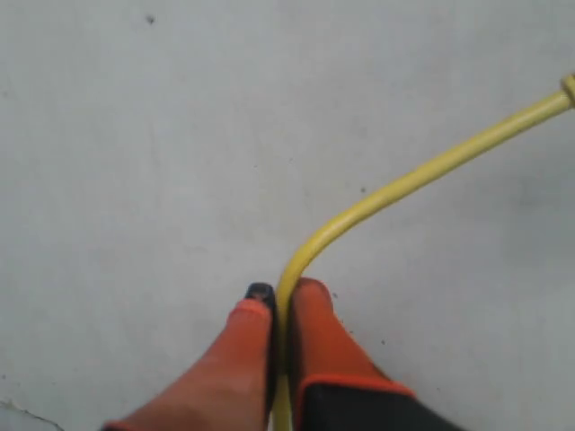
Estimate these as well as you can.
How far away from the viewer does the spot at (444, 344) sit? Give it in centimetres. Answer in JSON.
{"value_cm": 19.3}
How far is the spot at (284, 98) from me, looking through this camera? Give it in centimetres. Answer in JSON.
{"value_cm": 17.7}
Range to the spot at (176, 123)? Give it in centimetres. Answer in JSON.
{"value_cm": 18.7}
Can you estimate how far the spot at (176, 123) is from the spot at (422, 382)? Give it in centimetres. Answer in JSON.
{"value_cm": 15.7}
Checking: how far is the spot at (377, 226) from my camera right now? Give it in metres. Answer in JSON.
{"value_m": 0.185}
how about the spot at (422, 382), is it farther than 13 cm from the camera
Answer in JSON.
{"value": true}
